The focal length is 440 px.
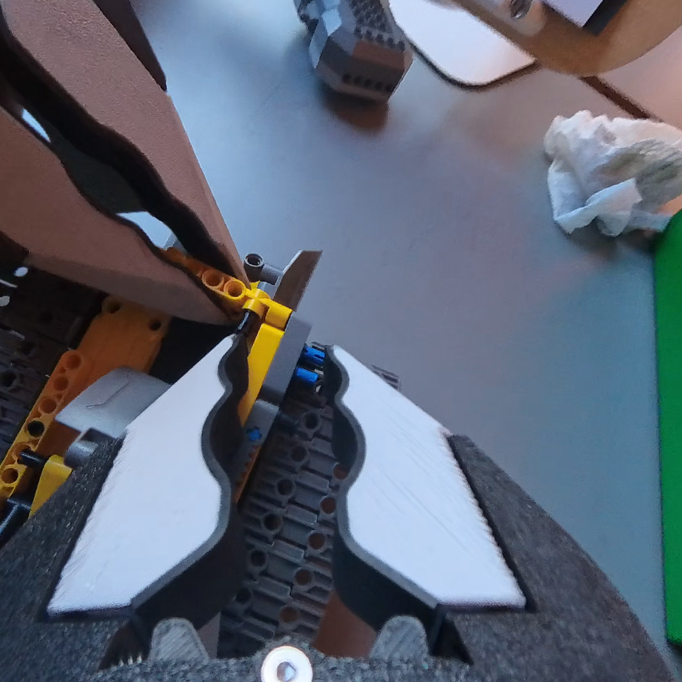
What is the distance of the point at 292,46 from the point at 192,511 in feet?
1.18

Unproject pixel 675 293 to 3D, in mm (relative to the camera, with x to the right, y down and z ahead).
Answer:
(200, -25, 301)

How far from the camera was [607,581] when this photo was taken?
0.07m

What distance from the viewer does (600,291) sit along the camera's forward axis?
1.019 feet

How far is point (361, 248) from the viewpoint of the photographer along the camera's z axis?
273 mm

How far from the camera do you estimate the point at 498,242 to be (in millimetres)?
307

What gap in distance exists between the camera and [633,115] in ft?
1.35

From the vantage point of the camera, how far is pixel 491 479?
0.09 meters

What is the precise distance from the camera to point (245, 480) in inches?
5.23

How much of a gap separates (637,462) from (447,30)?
349mm

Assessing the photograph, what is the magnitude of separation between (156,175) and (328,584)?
0.458 ft

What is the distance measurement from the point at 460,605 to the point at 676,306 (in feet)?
0.99

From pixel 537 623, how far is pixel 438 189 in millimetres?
290

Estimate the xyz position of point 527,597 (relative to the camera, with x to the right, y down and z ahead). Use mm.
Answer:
(27, 38, 64)

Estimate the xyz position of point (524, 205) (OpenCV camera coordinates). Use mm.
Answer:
(121, -88, 330)

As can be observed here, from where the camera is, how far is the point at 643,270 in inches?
13.04

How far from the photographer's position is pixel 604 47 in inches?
11.75
